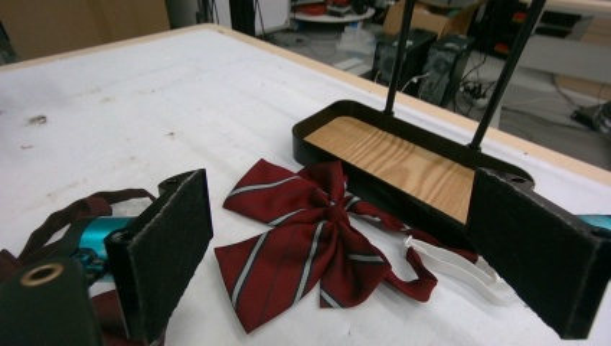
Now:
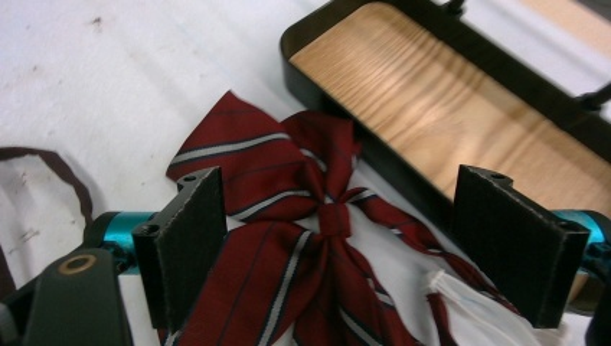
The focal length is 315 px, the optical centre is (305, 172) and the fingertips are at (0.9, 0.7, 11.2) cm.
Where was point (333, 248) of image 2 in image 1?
[340, 227]
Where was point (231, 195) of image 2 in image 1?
[266, 212]
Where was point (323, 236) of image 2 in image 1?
[332, 222]
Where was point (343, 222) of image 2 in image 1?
[344, 214]
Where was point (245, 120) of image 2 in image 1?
[273, 171]
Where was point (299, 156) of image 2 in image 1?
[310, 186]
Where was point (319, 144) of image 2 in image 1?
[321, 180]
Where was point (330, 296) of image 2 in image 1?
[342, 256]
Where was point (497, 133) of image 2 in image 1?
[429, 171]
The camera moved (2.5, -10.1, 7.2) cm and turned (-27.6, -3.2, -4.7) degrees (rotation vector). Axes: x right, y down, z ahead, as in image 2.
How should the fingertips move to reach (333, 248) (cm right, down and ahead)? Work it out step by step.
Match in image 1: (340, 227)
Lens distortion: small
Corrected for the turn = (340, 227) rotated by (27.6, 3.2, 4.7) degrees = (361, 75)
Disparity in y = 75 - 248 = -173 px
Pixels from centre = 75 - 172 = -97 px
Depth = (focal length * move down - pixels from centre * move ahead) / disparity = (315 * (-10.1) - (-97) * 7.2) / (-173) = (-3181.5 - (-698.4)) / (-173) = -2483.1 / (-173) = 14.4 cm
Right of the camera = (x - centre x) * depth / focal length = (333 - 305) * 14.4 / 315 = 1.3 cm
Down from the camera = (y - centre y) * depth / focal length = (248 - 172) * 14.4 / 315 = 3.5 cm
From the fingertips = (right, down, depth) - fingertips = (1.3, 3.5, 14.4) - (0.9, 0.7, 11.2) = (0.4, 2.8, 3.2) cm
Between the fingers? no
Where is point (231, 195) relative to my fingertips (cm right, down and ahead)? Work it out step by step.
Match in image 1: (266, 212)
Lens distortion: small
Corrected for the turn = (266, 212) rotated by (27.6, 3.2, 4.7) degrees = (286, 53)
Disparity in y = 53 - 195 = -142 px
Pixels from centre = 53 - 172 = -119 px
Depth = (focal length * move down - pixels from centre * move ahead) / disparity = (315 * (-10.1) - (-119) * 7.2) / (-142) = (-3181.5 - (-856.8)) / (-142) = -2324.7 / (-142) = 16.4 cm
Right of the camera = (x - centre x) * depth / focal length = (231 - 305) * 16.4 / 315 = -3.9 cm
Down from the camera = (y - centre y) * depth / focal length = (195 - 172) * 16.4 / 315 = 1.2 cm
From the fingertips = (right, down, depth) - fingertips = (-3.9, 1.2, 16.4) - (0.9, 0.7, 11.2) = (-4.8, 0.5, 5.2) cm
Between the fingers? no
